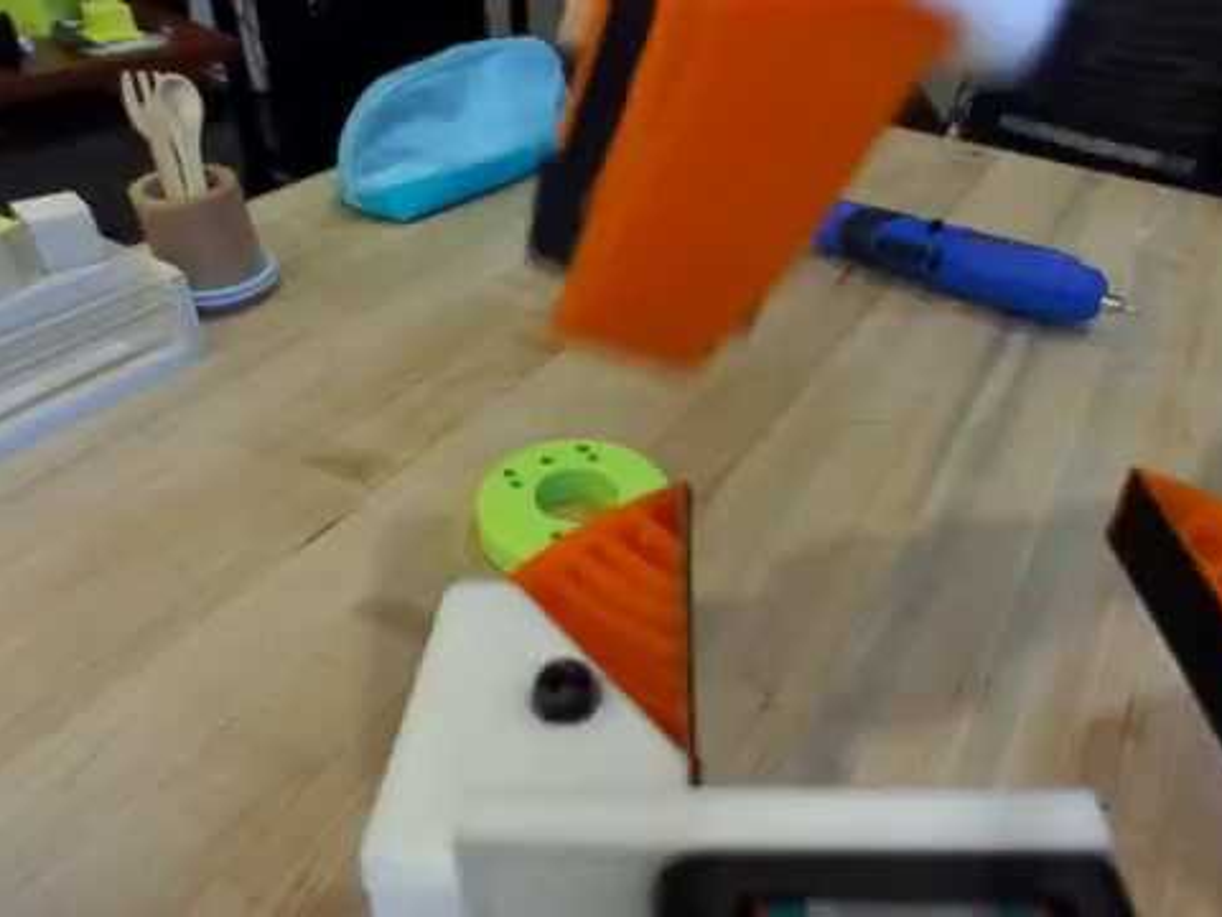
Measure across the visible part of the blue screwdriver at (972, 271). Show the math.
Real span ≈ 4.2 cm
Edge pixels: (966, 298), (982, 234)
Apparent span = √((982 - 966)² + (298 - 234)²) = 66 px
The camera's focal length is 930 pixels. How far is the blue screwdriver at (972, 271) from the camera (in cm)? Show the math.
Depth = focal length · real span / apparent span = 930 · 4.2 / 66 = 59.2 cm
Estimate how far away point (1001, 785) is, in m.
0.332
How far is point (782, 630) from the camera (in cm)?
38.5
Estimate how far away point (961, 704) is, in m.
0.360
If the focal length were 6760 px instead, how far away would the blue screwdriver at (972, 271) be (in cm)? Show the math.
Depth = focal length · real span / apparent span = 6760 · 4.2 / 66 = 430.2 cm
